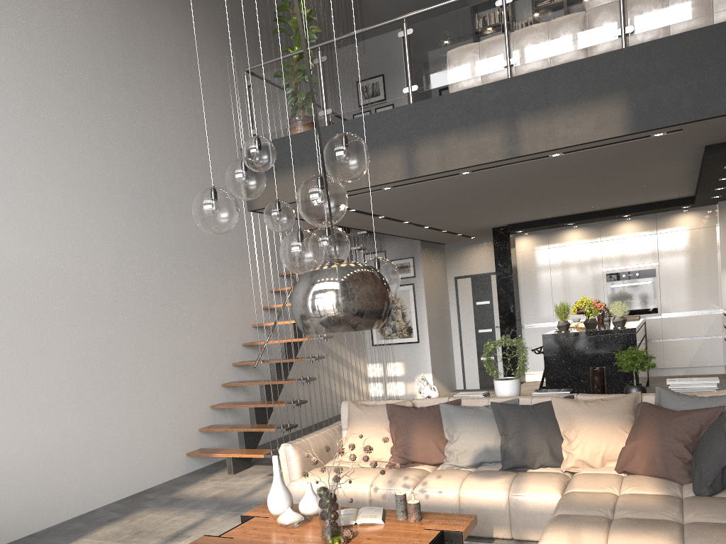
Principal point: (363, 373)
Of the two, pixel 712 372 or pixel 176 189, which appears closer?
pixel 176 189

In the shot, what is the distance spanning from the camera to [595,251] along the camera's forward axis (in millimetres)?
9075

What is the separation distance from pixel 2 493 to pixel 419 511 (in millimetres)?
3517

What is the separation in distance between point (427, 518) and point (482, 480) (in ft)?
2.29

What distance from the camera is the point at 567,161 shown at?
17.0 feet

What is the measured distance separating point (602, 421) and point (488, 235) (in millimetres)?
6814

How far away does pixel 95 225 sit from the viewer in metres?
5.86

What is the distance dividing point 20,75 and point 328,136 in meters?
2.64

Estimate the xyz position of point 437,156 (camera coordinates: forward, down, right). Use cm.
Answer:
(513, -179, 62)

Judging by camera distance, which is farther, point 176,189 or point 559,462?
point 176,189

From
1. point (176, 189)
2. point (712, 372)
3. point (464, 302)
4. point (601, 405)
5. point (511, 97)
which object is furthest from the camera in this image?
point (464, 302)

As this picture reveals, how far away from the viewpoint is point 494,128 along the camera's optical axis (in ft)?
16.1

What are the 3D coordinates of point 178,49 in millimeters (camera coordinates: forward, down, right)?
(6971, -3640, -2075)

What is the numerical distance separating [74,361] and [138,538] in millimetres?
1828

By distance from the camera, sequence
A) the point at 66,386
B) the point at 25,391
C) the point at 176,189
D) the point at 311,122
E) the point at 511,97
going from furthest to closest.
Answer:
the point at 176,189 > the point at 311,122 > the point at 66,386 > the point at 25,391 > the point at 511,97

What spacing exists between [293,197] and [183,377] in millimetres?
2373

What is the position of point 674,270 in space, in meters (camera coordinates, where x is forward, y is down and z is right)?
(8.66, -1.42, 4.35)

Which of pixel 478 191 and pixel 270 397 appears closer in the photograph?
pixel 478 191

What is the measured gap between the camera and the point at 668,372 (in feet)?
29.1

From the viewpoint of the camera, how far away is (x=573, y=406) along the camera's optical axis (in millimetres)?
4236

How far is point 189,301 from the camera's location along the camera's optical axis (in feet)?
22.8

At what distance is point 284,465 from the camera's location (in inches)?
186

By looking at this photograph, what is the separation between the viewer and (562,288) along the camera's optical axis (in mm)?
9345
